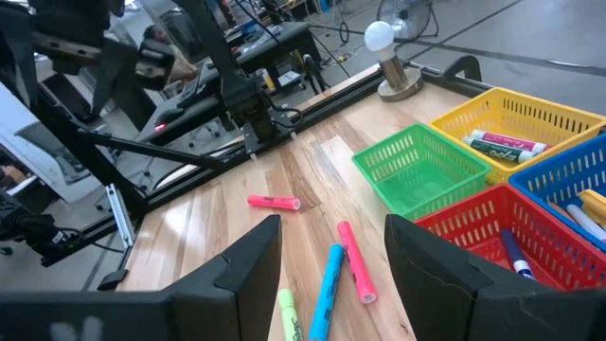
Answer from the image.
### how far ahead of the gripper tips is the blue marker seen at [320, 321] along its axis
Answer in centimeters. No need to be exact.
That'd be 14 centimeters.

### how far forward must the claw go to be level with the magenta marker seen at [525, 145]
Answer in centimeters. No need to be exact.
Roughly 26 centimeters ahead of the tips.

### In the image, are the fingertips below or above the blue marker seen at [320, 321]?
In the image, the fingertips are above the blue marker seen at [320, 321].

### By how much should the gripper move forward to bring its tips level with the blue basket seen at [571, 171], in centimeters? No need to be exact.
Still 18 centimeters.

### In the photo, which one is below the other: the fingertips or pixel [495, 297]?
Pixel [495, 297] appears below the fingertips in the photo.

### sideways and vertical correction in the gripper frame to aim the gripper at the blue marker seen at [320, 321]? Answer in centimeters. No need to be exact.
To center the blue marker seen at [320, 321] on the tool axis, the gripper moves 1 centimeter to the right and 20 centimeters down.

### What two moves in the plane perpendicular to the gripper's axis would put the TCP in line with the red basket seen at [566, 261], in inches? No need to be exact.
To line the gripper up with the red basket seen at [566, 261] in its own frame, it should move 8 inches to the right and 4 inches down.

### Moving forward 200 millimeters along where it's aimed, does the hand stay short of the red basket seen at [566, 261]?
No

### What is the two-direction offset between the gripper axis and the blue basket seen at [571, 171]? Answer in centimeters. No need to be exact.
The sideways and vertical offset from the gripper's axis to the blue basket seen at [571, 171] is 25 centimeters to the right and 5 centimeters down.

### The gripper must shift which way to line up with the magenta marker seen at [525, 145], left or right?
The answer is right.

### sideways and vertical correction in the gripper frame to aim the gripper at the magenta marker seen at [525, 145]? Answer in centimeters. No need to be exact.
Shift 26 centimeters to the right and 4 centimeters down.

